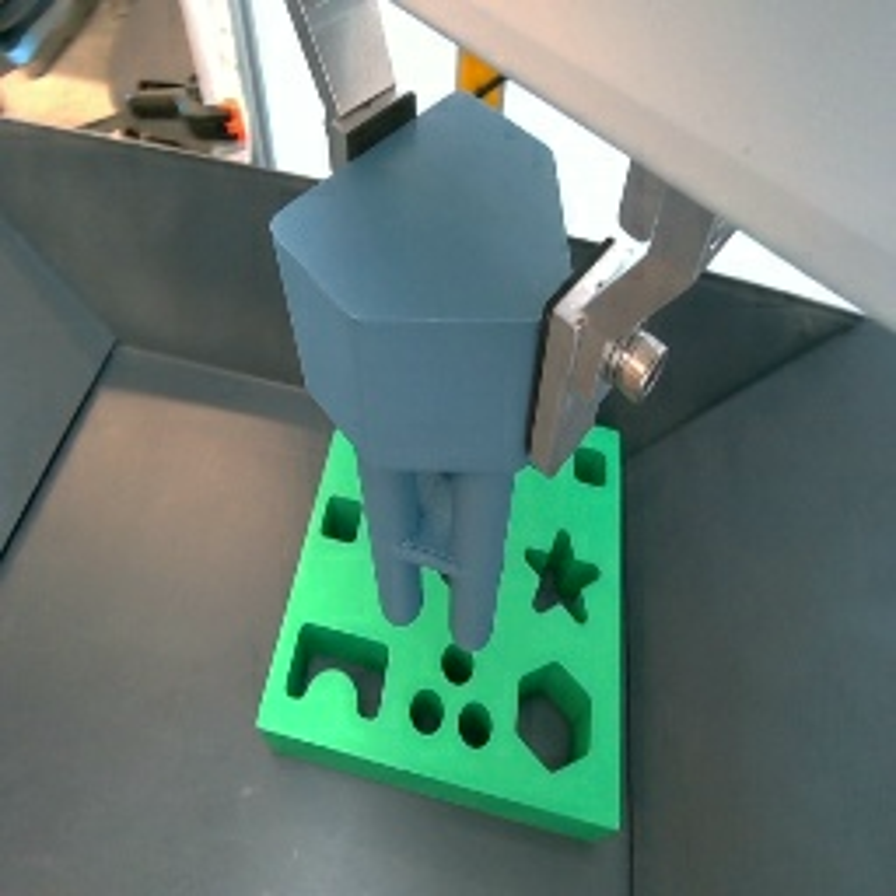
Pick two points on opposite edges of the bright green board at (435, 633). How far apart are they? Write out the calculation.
Physical size ~ 23.2 cm
Opposite edges: (281, 633), (617, 633)
Size in pixels = 617 - 281 = 336 px
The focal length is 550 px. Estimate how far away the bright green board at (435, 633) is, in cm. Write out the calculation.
Distance from the camera = focal length * physical size / size in pixels = 550 * 23.2 / 336 = 38.0 cm
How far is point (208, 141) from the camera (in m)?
0.465
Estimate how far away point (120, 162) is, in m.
0.440
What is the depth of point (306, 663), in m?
0.394
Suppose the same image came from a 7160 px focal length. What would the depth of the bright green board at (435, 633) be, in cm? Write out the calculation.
Distance from the camera = focal length * physical size / size in pixels = 7160 * 23.2 / 336 = 494.4 cm
